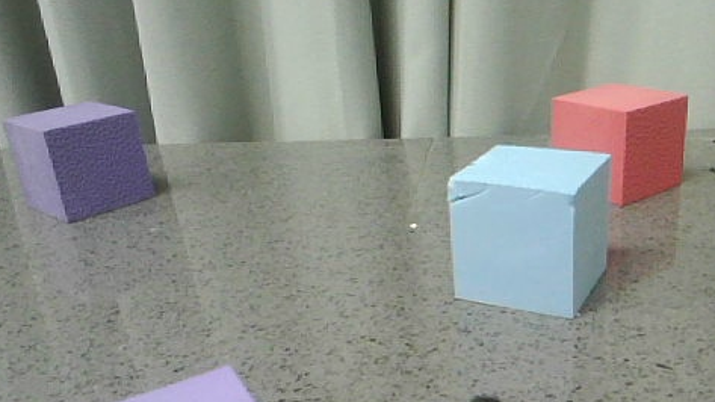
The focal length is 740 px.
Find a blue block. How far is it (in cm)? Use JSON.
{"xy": [529, 207], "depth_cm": 32.4}
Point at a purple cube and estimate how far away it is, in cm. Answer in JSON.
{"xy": [82, 165], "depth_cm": 47.1}
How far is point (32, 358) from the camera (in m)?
0.324
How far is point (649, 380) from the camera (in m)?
0.287
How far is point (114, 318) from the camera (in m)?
0.354
